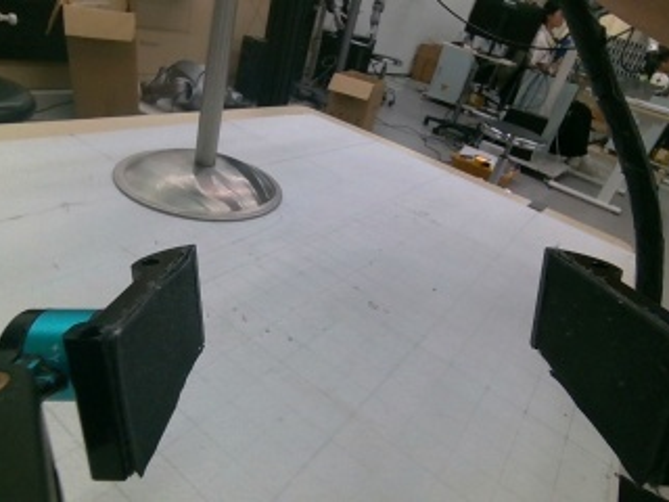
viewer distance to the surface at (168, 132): 0.507 m
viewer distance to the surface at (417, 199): 0.521 m
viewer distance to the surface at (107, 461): 0.070 m
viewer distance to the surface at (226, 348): 0.245 m
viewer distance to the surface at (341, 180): 0.514 m
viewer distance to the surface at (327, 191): 0.473 m
